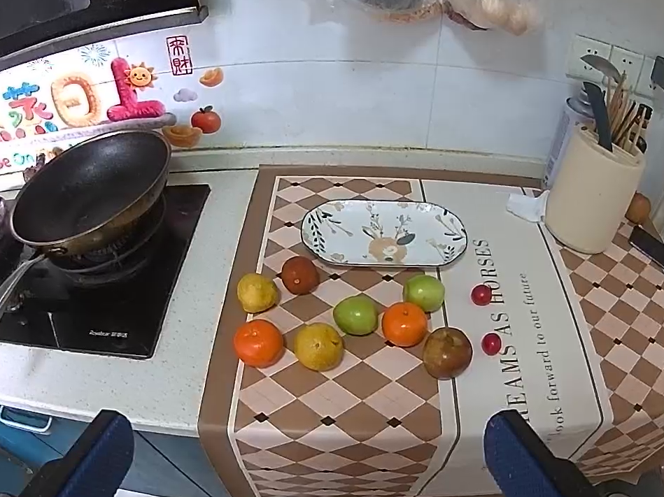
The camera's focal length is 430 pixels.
length of the oval patterned plate: 0.282 meters.
Euclidean the checkered table runner located at <356, 429>–the black pan located at <95, 189>: 0.641 meters.
lens-to-oval patterned plate distance: 0.727 meters.
far object the checkered table runner located at <356, 429> vs the black pan: The black pan.
